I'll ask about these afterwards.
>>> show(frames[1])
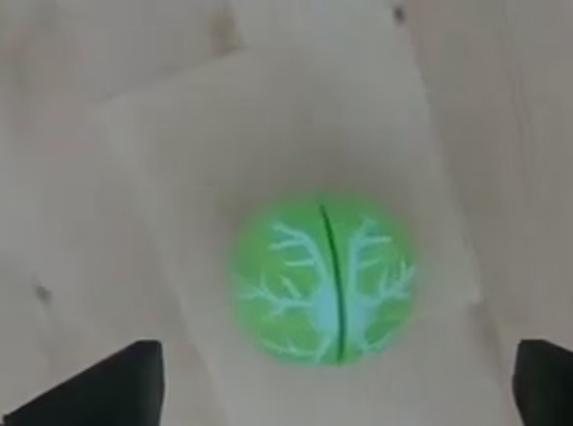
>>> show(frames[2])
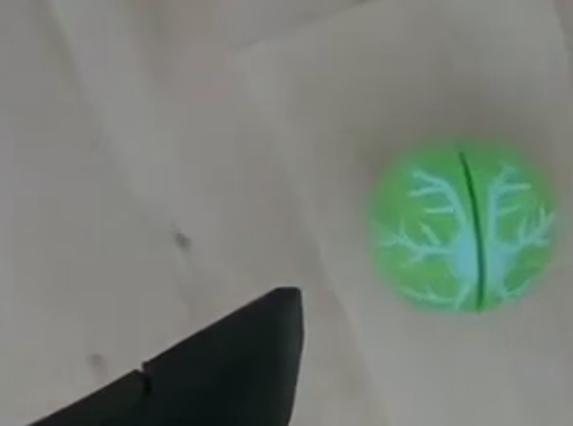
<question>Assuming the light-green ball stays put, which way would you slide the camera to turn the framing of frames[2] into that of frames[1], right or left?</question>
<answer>Right</answer>
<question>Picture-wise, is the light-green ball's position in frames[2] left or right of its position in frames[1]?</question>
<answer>Right</answer>
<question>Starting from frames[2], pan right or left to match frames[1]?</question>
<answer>Right</answer>
